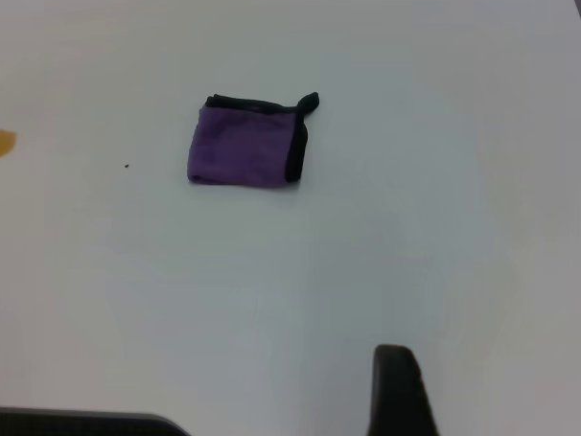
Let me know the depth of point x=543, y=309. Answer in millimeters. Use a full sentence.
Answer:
The distance between the lens and point x=543, y=309 is 487mm.
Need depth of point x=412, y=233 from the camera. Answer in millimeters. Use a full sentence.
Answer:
From the lens, point x=412, y=233 is about 529mm away.
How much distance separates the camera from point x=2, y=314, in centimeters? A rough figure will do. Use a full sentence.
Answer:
The distance between the lens and point x=2, y=314 is 50cm.
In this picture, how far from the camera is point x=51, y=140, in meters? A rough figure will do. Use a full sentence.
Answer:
The distance from the camera to point x=51, y=140 is 0.60m.
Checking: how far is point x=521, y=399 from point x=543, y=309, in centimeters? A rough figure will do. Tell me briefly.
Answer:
Straight-line distance, point x=521, y=399 to point x=543, y=309: 8cm.
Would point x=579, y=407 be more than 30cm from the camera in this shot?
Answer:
Yes
